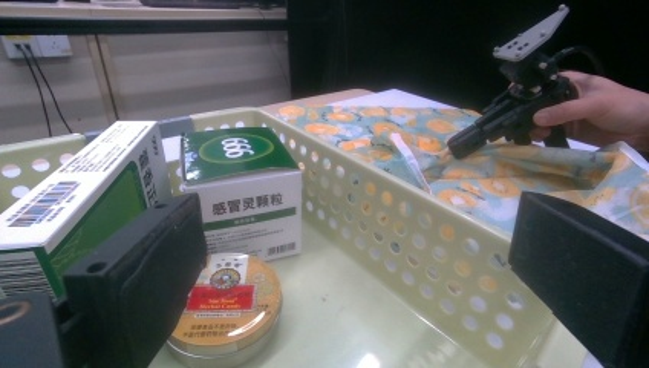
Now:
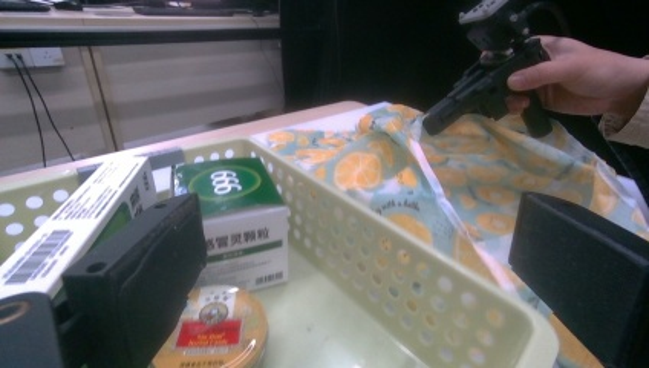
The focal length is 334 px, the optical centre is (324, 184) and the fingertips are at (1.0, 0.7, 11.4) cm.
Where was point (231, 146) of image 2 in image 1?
[242, 118]
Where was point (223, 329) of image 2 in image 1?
[236, 294]
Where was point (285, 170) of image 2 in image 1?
[298, 140]
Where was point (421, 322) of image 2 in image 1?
[442, 291]
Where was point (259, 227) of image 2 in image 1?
[272, 192]
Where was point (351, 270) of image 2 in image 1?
[367, 240]
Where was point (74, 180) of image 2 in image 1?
[81, 142]
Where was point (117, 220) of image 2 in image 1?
[125, 177]
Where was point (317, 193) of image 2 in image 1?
[332, 161]
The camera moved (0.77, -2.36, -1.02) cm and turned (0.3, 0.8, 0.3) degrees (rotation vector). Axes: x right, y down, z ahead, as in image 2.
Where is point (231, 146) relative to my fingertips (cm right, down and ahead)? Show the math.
In image 1: (242, 118)
Lens distortion: small
Without the rotation = (242, 118) rotated by (-0.3, -0.8, -0.3) degrees = (237, 120)
Disparity in y = 120 - 146 = -26 px
Pixels from centre = 120 - 184 = -64 px
Depth = (focal length * move down - pixels from centre * move ahead) / disparity = (334 * (-2.36) - (-64) * (-1.02)) / (-26) = (-788.24 - 65.28) / (-26) = -853.52 / (-26) = 32.8 cm
Right of the camera = (x - centre x) * depth / focal length = (231 - 324) * 32.8 / 334 = -9.1 cm
Down from the camera = (y - centre y) * depth / focal length = (146 - 184) * 32.8 / 334 = -3.7 cm
From the fingertips = (right, down, depth) - fingertips = (-9.1, -3.7, 32.8) - (1.0, 0.7, 11.4) = (-10.1, -4.4, 21.4) cm
Would closing now pinch that exact spot? no
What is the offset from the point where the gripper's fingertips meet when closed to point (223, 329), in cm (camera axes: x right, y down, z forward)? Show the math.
In image 1: (236, 294)
Lens distortion: small
Without the rotation = (236, 294) rotated by (-0.3, -0.8, -0.3) degrees = (231, 297)
Disparity in y = 297 - 329 = -32 px
Pixels from centre = 297 - 184 = 113 px
Depth = (focal length * move down - pixels from centre * move ahead) / disparity = (334 * (-2.36) - 113 * (-1.02)) / (-32) = (-788.24 - (-115.26)) / (-32) = -672.98 / (-32) = 21.0 cm
Right of the camera = (x - centre x) * depth / focal length = (223 - 324) * 21.0 / 334 = -6.4 cm
Down from the camera = (y - centre y) * depth / focal length = (329 - 184) * 21.0 / 334 = 9.1 cm
From the fingertips = (right, down, depth) - fingertips = (-6.4, 9.1, 21.0) - (1.0, 0.7, 11.4) = (-7.4, 8.4, 9.6) cm
Would closing now pinch that exact spot? no
